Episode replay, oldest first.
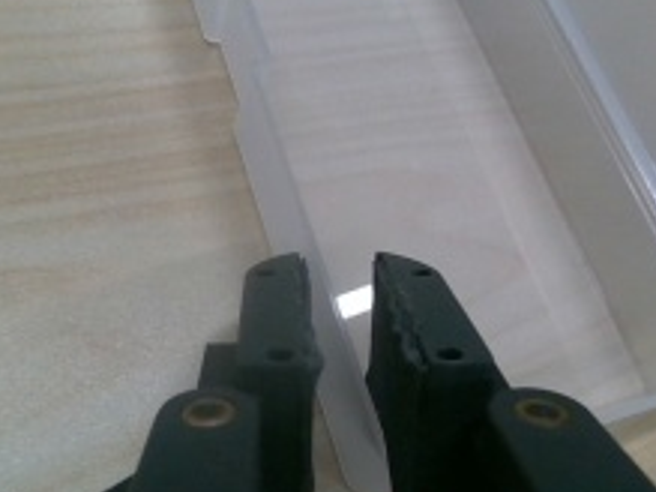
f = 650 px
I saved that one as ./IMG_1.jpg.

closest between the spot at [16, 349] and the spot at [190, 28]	the spot at [16, 349]
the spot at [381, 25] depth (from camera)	155 mm
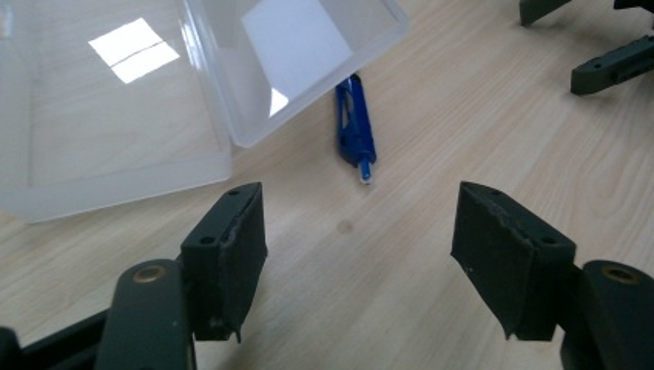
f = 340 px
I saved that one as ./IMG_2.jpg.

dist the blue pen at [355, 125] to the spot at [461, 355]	100 mm
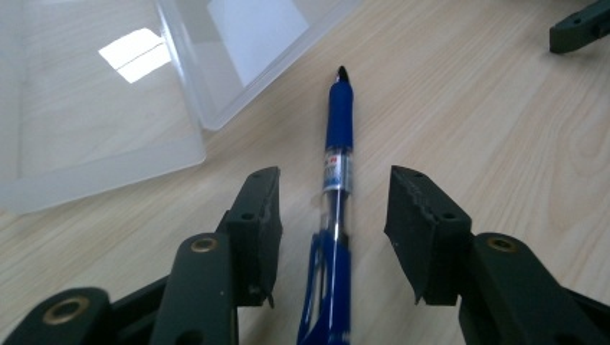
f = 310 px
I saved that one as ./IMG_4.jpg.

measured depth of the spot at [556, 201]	139 mm
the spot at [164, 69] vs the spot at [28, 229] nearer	the spot at [28, 229]
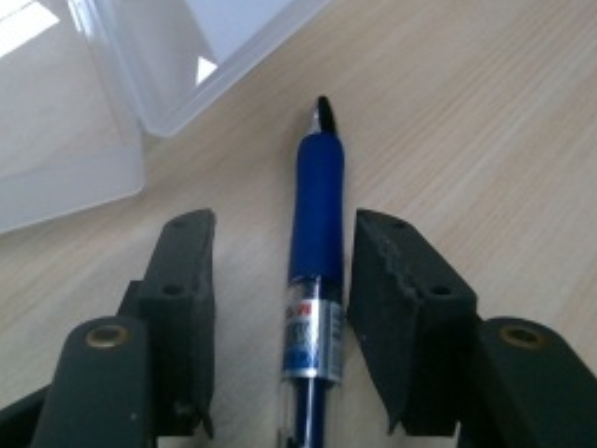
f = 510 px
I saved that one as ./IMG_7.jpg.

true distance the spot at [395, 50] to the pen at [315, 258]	94 mm
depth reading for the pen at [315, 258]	97 mm
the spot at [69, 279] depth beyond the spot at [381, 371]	23 mm
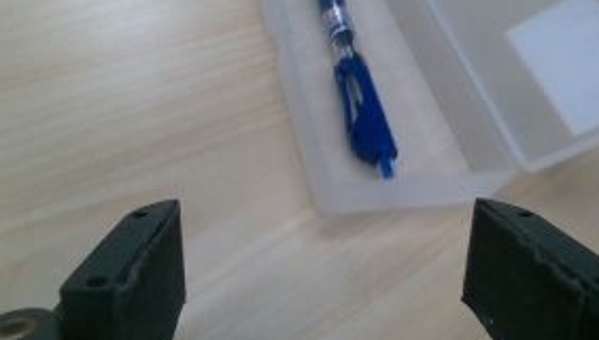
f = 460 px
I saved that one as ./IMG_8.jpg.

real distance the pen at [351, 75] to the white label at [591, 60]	86 mm
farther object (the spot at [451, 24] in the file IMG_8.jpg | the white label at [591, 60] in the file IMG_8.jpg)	the spot at [451, 24] in the file IMG_8.jpg
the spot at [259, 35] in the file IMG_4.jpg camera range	116 mm
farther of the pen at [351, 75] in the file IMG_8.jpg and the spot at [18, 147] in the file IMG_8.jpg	the pen at [351, 75] in the file IMG_8.jpg
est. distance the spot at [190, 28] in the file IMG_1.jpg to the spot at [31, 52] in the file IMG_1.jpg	33 mm
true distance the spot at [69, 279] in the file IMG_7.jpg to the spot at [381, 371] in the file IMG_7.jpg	68 mm
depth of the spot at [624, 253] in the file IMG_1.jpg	134 mm
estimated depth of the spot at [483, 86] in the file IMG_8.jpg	190 mm
